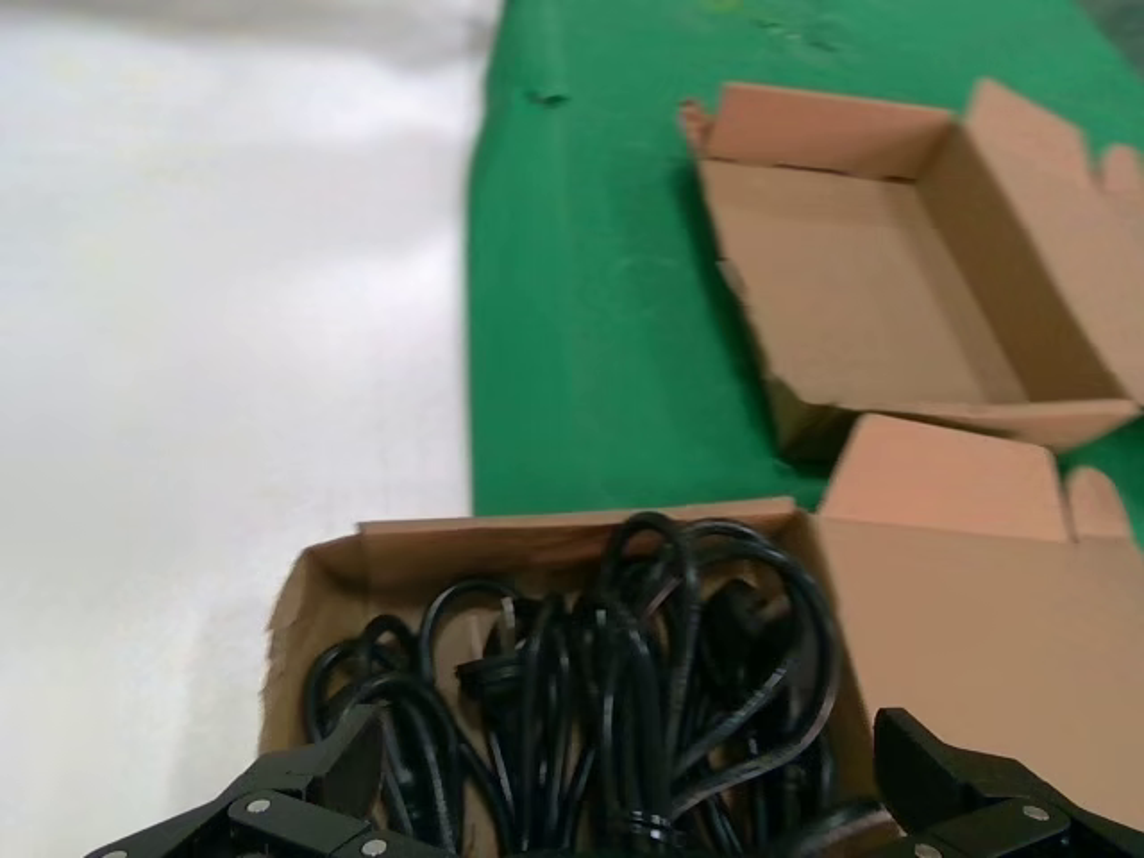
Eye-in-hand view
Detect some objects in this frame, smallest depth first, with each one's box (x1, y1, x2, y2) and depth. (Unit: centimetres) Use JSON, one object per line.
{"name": "black power cable", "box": [302, 513, 881, 854], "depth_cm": 23.8}
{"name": "brown cardboard box", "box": [261, 416, 1144, 828], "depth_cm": 31.1}
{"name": "brown cardboard box", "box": [685, 82, 1144, 456], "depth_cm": 46.2}

